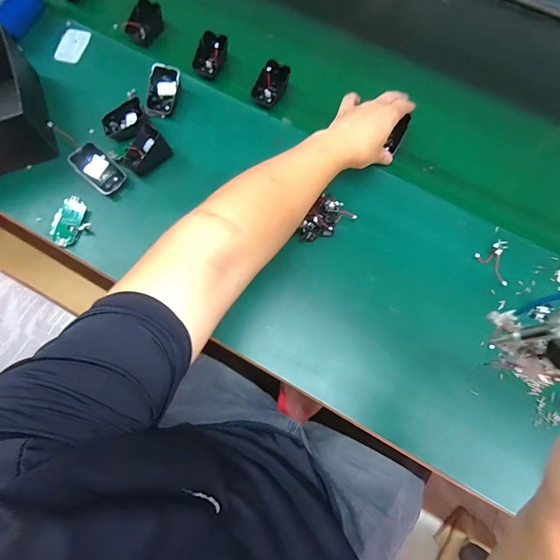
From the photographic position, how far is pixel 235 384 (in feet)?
1.908

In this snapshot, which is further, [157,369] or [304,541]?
[304,541]

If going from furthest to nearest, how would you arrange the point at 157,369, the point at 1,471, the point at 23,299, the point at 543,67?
1. the point at 543,67
2. the point at 23,299
3. the point at 157,369
4. the point at 1,471

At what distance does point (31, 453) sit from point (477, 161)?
4.228 ft

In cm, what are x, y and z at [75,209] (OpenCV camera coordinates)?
(-29.1, -10.1, 48.2)

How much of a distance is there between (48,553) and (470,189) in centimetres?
130.8

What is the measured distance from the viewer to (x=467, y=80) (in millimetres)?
1002

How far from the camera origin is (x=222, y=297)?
319 mm

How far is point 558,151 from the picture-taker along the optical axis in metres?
0.915

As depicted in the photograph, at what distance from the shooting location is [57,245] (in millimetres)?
466

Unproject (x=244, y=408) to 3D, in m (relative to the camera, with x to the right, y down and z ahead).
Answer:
(-0.059, 0.214, 0.563)

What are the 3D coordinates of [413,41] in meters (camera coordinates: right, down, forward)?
(0.403, -0.723, 1.026)

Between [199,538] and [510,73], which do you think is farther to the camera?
[510,73]

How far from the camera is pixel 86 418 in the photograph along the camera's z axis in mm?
201

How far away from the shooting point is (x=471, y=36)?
0.946m

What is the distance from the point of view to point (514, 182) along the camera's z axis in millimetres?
1021

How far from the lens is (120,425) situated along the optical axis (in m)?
0.220

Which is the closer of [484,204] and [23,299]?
[23,299]

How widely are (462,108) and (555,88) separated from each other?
22.9 cm

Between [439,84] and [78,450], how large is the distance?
1258 mm

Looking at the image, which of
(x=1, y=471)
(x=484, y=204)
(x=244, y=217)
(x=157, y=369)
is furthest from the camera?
(x=484, y=204)

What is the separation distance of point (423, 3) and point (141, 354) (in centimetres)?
122.1

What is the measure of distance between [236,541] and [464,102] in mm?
1223
